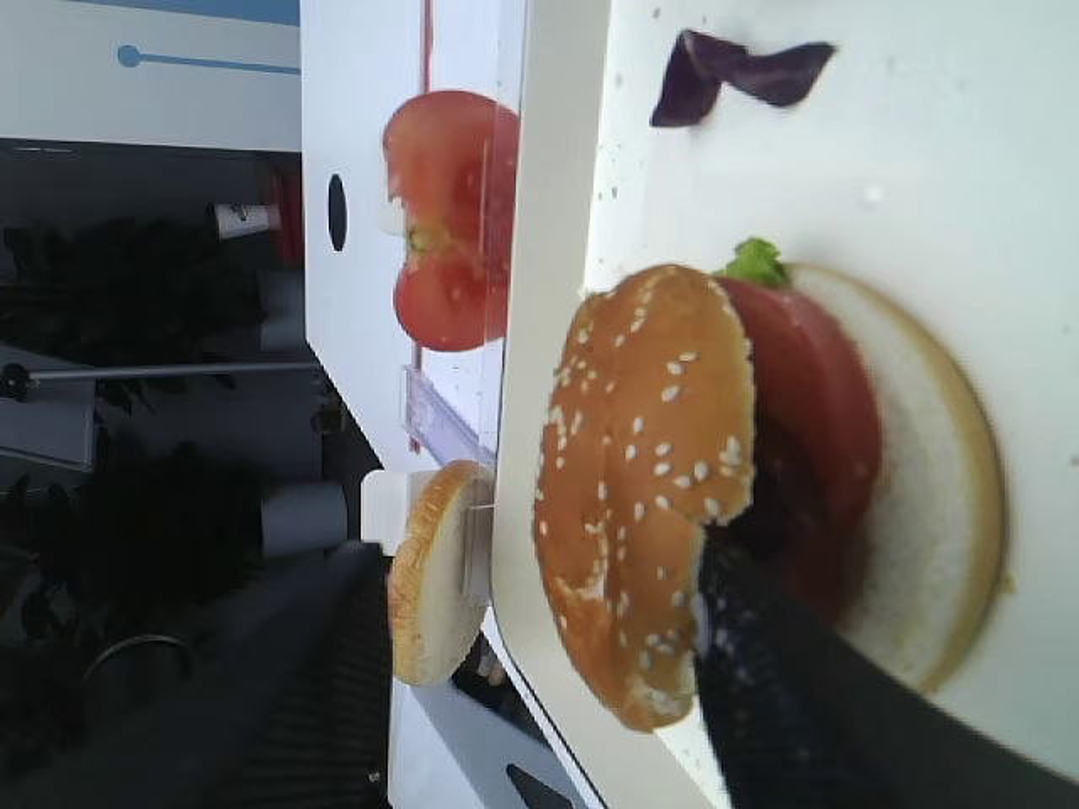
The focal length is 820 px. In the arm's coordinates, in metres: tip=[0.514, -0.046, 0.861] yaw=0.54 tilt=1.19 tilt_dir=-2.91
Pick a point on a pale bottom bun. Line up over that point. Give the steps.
Pale bottom bun: pixel (944, 506)
Going straight down, the gripper lands at: (609, 596)
Gap right in the image ≈ 0.003 m
Gap up in the image ≈ 0.010 m
Image right, in the arm's axes = (cos(yaw), sin(yaw)) = (cos(0.54), sin(0.54)) = (0.858, 0.514)
Image up, in the arm's axes = (-sin(yaw), cos(yaw)) = (-0.514, 0.858)
Move = gap right * image right + gap up * image up = 0.003 * (0.858, 0.514) + 0.010 * (-0.514, 0.858) = (-0.003, 0.010) m
New position = tip + move = (0.514, -0.046) + (-0.003, 0.010) = (0.511, -0.036) m
Distance to move = sqrt((-0.003)^2 + 0.010^2) = 0.010 m
Lined up to begin with (within 0.02 m)? 0.010 < 0.02, so yes
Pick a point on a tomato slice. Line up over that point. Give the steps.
Tomato slice: pixel (828, 422)
Going straight down, the gripper lands at: (609, 596)
Gap right in the image ≈ -0.013 m (as if seen from straight overhead; perspective puts the point's pixel right of the landing spot)
Gap up in the image ≈ 0.023 m
Image right, in the arm's axes = (cos(yaw), sin(yaw)) = (cos(0.54), sin(0.54)) = (0.858, 0.514)
Image up, in the arm's axes = (-sin(yaw), cos(yaw)) = (-0.514, 0.858)
Move = gap right * image right + gap up * image up = -0.013 * (0.858, 0.514) + 0.023 * (-0.514, 0.858) = (-0.023, 0.013) m
New position = tip + move = (0.514, -0.046) + (-0.023, 0.013) = (0.491, -0.033) m
Distance to move = sqrt((-0.023)^2 + 0.013^2) = 0.026 m
Lined up to begin with (within 0.02 m)? 0.026 >= 0.02, so no
